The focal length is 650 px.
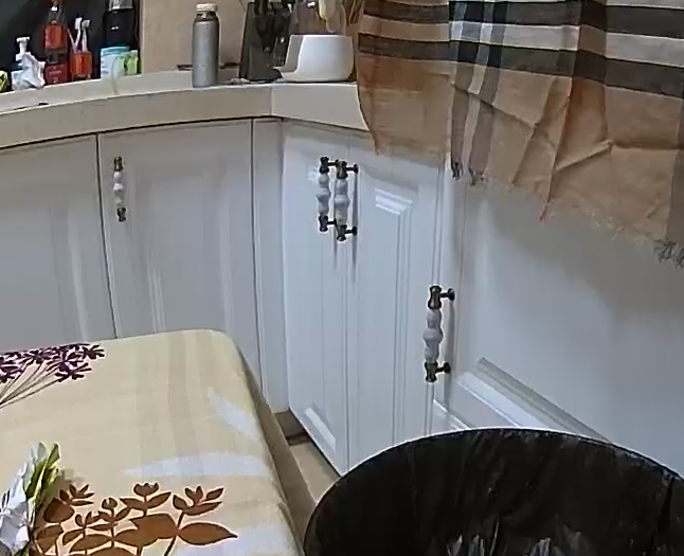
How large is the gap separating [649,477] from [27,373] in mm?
467

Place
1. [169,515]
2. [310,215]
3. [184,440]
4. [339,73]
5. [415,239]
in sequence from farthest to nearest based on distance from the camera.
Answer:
[339,73] > [310,215] > [415,239] > [184,440] > [169,515]

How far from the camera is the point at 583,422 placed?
0.57 m

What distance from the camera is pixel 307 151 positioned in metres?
1.14

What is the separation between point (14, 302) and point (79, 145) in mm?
314

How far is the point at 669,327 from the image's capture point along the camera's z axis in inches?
18.21

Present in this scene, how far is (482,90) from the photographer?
0.57 m

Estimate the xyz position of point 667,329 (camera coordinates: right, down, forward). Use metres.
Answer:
(0.253, 0.035, 0.465)

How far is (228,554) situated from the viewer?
0.847ft

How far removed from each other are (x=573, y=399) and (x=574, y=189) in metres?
0.22

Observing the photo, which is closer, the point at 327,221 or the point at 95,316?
the point at 327,221

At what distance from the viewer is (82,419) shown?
372mm

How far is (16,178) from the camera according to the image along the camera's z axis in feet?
3.56

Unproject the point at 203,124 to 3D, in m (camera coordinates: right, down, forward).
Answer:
(-0.266, -0.294, 1.202)

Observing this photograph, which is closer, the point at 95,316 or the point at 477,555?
the point at 477,555

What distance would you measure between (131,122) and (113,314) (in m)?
0.37

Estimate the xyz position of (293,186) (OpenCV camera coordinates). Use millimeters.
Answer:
(-93, -173, 1234)

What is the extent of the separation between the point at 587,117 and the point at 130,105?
895 millimetres

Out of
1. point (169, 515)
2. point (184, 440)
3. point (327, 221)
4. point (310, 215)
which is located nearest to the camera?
point (169, 515)

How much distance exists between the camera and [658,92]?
388mm

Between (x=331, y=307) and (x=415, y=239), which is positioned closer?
(x=415, y=239)

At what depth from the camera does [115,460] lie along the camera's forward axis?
33.0cm

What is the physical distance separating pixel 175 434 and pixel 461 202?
0.47m
